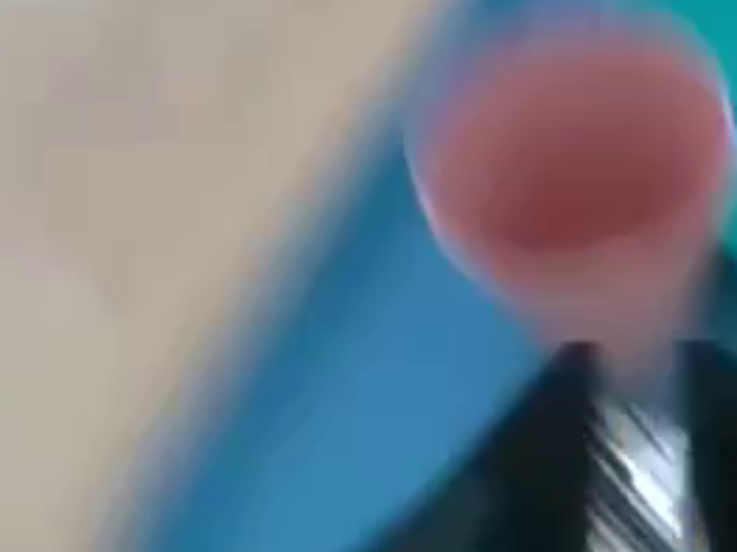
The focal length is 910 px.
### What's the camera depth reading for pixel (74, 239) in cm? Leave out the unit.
38.4

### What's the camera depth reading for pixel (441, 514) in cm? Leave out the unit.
6.8

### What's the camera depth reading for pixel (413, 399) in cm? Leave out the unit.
31.4

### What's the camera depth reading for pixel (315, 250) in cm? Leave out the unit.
34.7

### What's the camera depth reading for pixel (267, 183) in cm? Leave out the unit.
36.8

